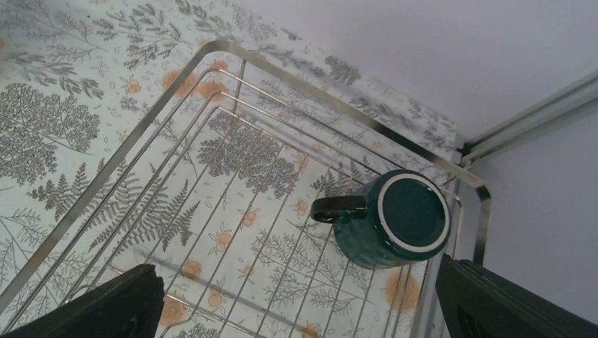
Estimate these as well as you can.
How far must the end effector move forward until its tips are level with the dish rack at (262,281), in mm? 165
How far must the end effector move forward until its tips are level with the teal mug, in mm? 141
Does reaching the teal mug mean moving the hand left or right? right
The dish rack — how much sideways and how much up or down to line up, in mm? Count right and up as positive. [-46, -169]
